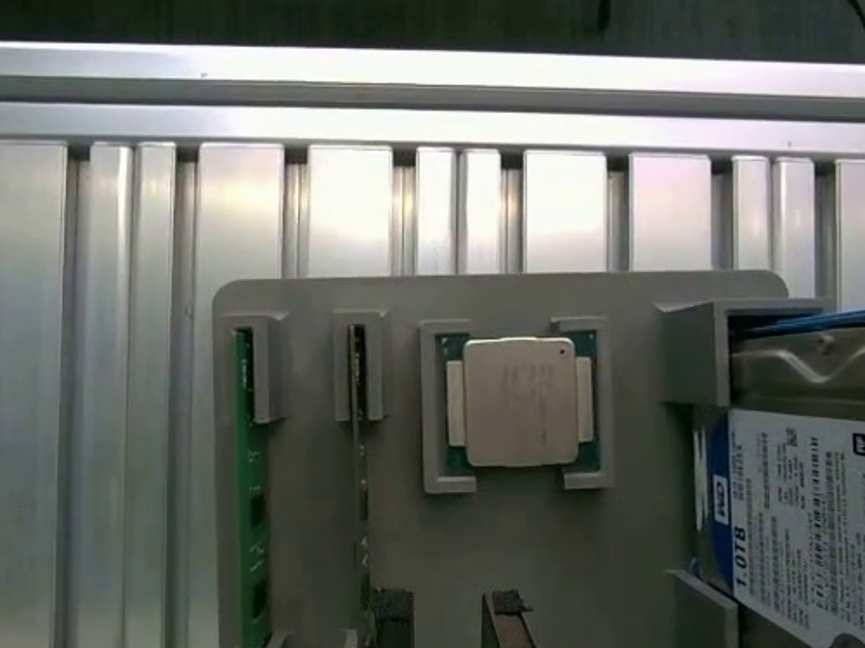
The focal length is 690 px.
If the blue label at (721, 434) were nudged slightly rightward in the image, would it get farther sideways from the square silver processor at (517, 378)?
yes
Which image direction, right or left, takes a centred tool away from the blue label at (721, 434)?
left
